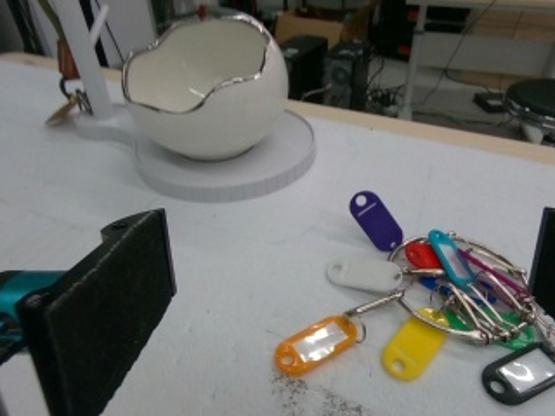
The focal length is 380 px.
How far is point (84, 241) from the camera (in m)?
0.263
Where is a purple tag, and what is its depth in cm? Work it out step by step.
Pixel: (370, 212)
Edges: (363, 230), (388, 211)
Size in the image = sqrt((388 - 363)^2 + (230 - 211)^2) = 31 px
Real size ≈ 2.1 cm
Depth = focal length * real size / size in the image = 380 * 2.1 / 31 = 25.7 cm
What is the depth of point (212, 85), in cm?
35.8
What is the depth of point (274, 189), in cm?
31.2
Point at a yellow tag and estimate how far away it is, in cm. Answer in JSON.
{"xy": [408, 352], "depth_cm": 19.8}
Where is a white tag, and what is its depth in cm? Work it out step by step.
Pixel: (370, 274)
Edges: (326, 270), (400, 278)
Size in the image = sqrt((400 - 326)^2 + (278 - 270)^2) = 74 px
Real size ≈ 4.7 cm
Depth = focal length * real size / size in the image = 380 * 4.7 / 74 = 24.1 cm
